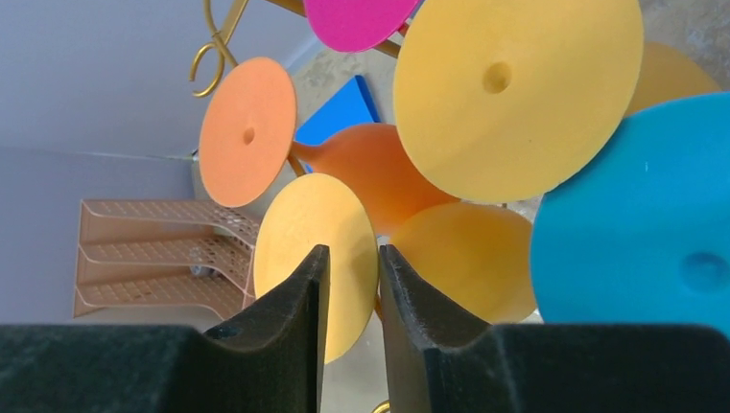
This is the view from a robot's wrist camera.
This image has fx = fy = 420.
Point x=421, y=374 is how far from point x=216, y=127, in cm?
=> Close to 19.3 centimeters.
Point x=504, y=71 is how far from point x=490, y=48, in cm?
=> Close to 0.8 centimeters.
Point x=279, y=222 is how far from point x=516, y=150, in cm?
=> Close to 10.1 centimeters.
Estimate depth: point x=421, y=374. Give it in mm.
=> 61 millimeters, roughly.
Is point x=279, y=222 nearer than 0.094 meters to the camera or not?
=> No.
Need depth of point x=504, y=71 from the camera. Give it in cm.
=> Estimated at 12.1 centimeters.
